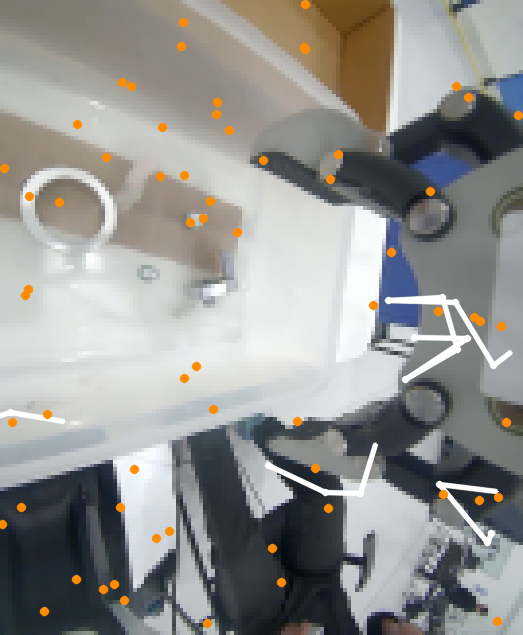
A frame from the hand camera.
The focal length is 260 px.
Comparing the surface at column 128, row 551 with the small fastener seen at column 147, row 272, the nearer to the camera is the small fastener seen at column 147, row 272.
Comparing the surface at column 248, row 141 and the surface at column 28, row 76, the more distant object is the surface at column 248, row 141.
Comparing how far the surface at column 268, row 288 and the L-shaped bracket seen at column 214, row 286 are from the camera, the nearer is the L-shaped bracket seen at column 214, row 286.
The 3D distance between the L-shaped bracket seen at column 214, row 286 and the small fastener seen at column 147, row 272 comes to 50 mm.
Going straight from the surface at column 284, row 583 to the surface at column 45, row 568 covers 648 mm.
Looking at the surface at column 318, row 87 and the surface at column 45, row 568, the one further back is the surface at column 45, row 568.
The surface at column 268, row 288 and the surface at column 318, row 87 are 162 mm apart.
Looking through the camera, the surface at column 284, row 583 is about 720 mm away.
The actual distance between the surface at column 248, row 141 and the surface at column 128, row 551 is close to 853 mm.
